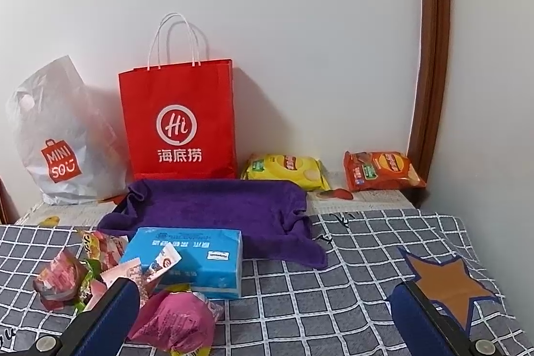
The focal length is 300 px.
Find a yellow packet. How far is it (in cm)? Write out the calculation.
Location: (303, 171)
Endpoints: (246, 167), (323, 175)
Size in pixels = √((323 − 246)² + (175 − 167)²) = 77 px
Actual size ≈ 17.2 cm
Distance = focal length × actual size / size in pixels = 300 × 17.2 / 77 = 67.0 cm
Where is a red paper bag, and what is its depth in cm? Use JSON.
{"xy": [177, 108], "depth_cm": 54.6}
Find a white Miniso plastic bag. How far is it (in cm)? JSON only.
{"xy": [70, 149], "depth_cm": 52.2}
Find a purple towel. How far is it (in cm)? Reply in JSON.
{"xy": [268, 210], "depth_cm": 55.8}
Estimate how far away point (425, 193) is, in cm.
72.1
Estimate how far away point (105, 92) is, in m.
0.604
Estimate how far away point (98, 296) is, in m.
0.283
